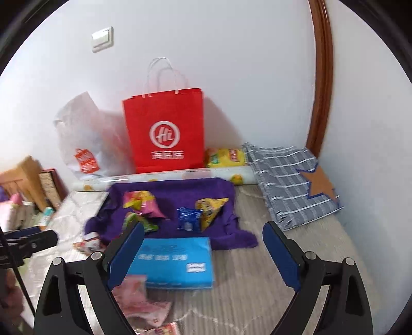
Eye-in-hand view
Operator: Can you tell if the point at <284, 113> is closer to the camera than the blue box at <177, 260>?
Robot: no
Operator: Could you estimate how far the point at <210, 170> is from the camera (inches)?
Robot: approx. 18.5 inches
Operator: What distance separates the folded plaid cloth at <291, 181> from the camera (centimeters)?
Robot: approx. 43.0 centimeters
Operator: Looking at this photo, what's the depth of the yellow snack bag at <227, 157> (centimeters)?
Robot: approx. 54.2 centimeters
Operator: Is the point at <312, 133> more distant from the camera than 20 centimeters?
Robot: yes
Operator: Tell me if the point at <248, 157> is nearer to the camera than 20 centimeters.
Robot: no
